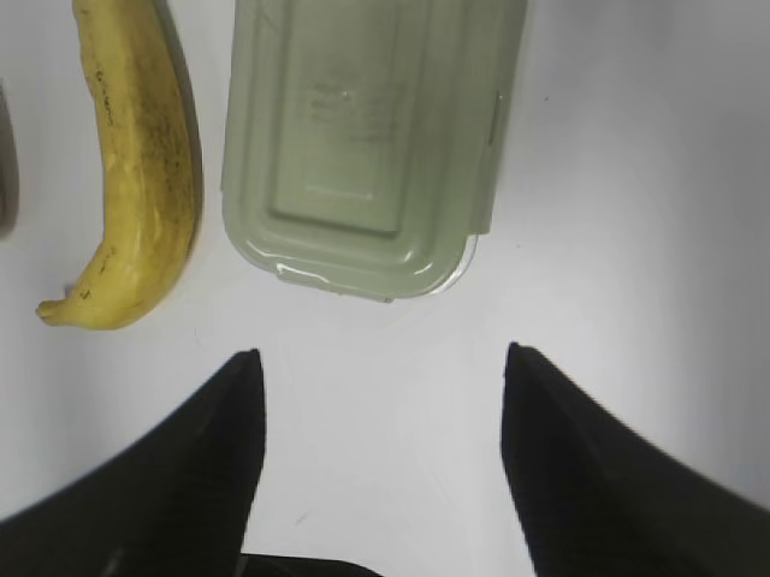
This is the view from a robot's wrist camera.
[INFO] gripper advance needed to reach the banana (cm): 16.1
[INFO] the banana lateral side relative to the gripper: left
